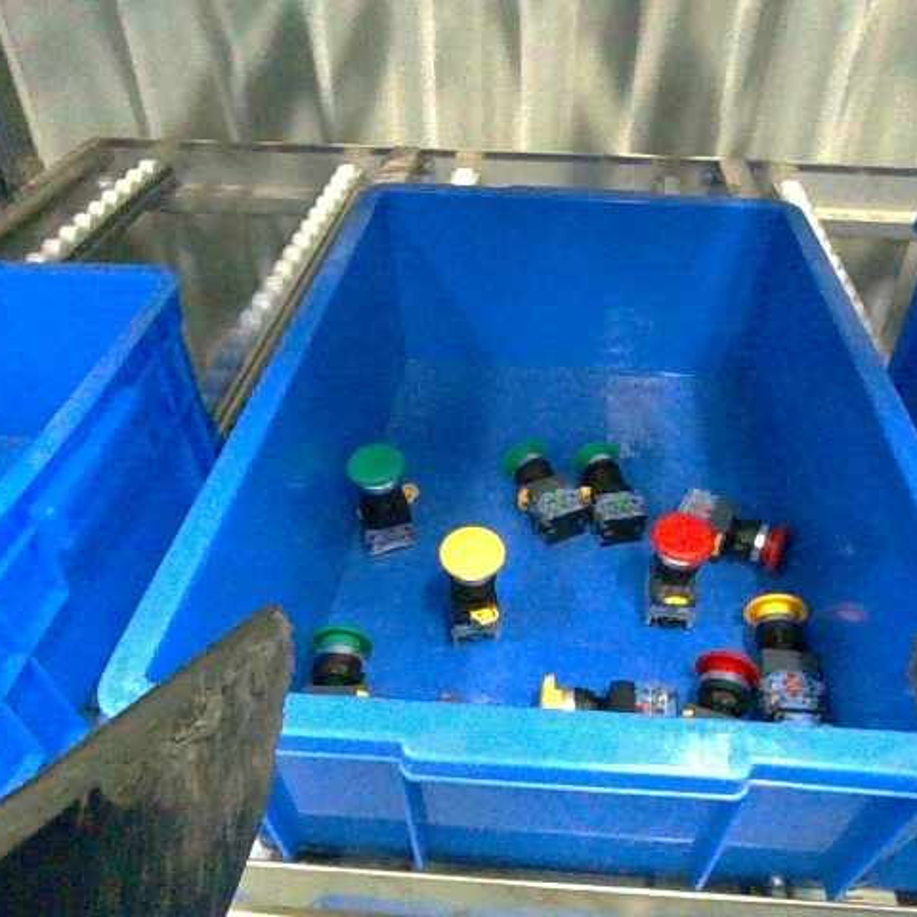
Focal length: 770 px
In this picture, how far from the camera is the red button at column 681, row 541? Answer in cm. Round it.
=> approx. 47 cm
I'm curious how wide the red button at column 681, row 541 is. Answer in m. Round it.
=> approx. 0.04 m
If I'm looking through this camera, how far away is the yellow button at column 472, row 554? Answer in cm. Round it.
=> approx. 47 cm
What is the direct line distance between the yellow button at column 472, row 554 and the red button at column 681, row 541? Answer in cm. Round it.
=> approx. 13 cm
